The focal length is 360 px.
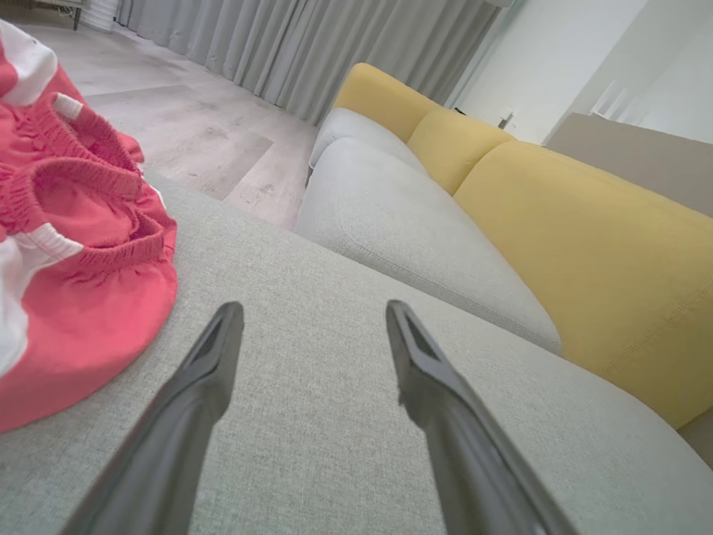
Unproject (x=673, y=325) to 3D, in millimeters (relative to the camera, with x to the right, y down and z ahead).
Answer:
(576, 107, 705)

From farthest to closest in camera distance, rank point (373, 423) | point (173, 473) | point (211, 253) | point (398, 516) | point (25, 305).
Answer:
point (211, 253) > point (373, 423) > point (398, 516) > point (25, 305) > point (173, 473)

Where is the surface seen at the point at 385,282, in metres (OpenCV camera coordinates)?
(0.035, 0.019, 0.447)

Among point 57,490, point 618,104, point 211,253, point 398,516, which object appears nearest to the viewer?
point 57,490

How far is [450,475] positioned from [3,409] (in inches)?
6.33

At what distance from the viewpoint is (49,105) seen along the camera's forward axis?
19.9 centimetres

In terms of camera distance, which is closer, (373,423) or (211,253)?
(373,423)

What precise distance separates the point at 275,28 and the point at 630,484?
377.4cm

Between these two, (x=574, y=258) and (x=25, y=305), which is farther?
(x=574, y=258)

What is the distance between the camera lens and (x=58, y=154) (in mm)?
193

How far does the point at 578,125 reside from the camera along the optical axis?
1702mm

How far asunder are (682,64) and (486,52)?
1.782m

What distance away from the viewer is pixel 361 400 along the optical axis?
250 mm

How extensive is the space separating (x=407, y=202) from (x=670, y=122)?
1.375m

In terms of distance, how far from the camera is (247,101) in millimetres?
2961

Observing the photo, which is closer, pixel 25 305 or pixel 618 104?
pixel 25 305

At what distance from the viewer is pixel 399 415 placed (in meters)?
0.256

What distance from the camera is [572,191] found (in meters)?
1.078

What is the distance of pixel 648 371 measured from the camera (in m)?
0.736

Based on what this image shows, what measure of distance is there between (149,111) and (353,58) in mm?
2262

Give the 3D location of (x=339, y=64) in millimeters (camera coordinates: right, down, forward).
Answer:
(-156, -1846, 3361)

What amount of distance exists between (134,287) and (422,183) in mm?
1197

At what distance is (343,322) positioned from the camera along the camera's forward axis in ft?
1.033
